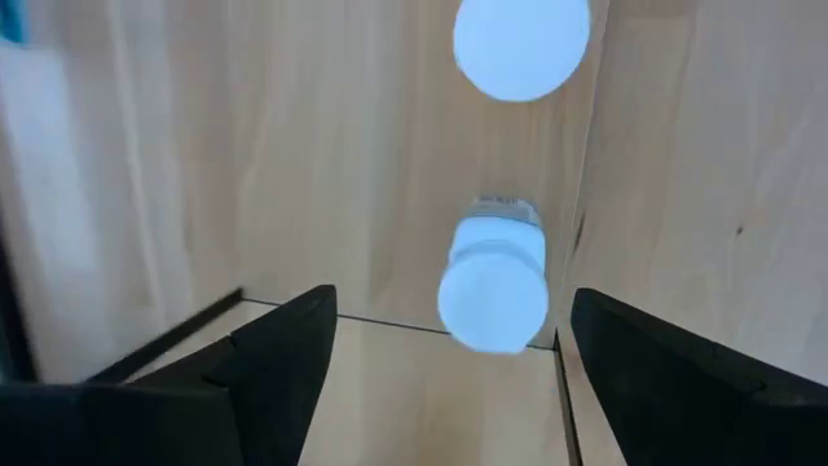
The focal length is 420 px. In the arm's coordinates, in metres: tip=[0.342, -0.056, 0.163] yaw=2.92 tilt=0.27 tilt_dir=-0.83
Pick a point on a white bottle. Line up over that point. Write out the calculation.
White bottle: pixel (492, 297)
Going straight down, the gripper lands at: (471, 269)
Offset right in the picture ≈ 0.007 m
Offset up in the picture ≈ -0.010 m
Picture right, in the arm's axes = (cos(yaw), sin(yaw)) = (cos(2.92), sin(2.92)) = (-0.976, 0.220)
Picture up, in the arm's axes = (-sin(yaw), cos(yaw)) = (-0.220, -0.976)
Move = offset right × picture right + offset up × picture up = 0.007 × (-0.976, 0.220) + (-0.010) × (-0.220, -0.976) = (-0.005, 0.011) m
New position = tip + move = (0.342, -0.056) + (-0.005, 0.011) = (0.337, -0.045) m
Length of the move = √((-0.005)² + 0.011²) = 0.012 m
Lined up before moving (within 0.02 m)? 0.012 < 0.02, so yes
